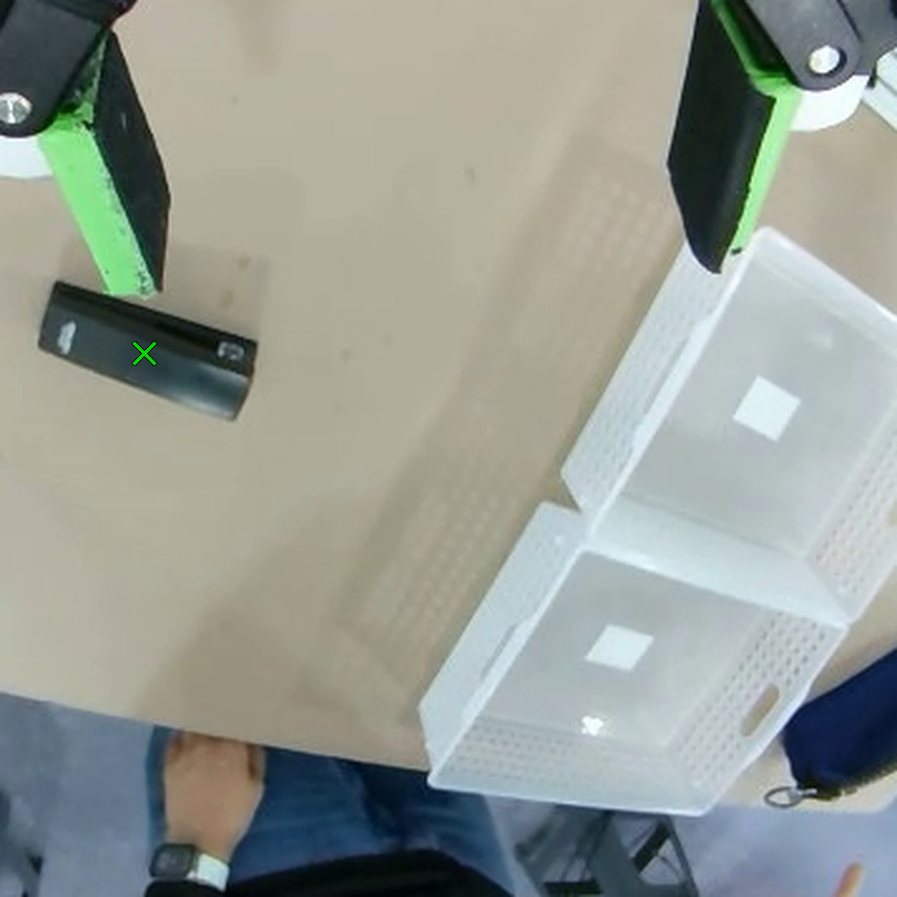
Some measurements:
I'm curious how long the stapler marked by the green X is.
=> about 112 mm
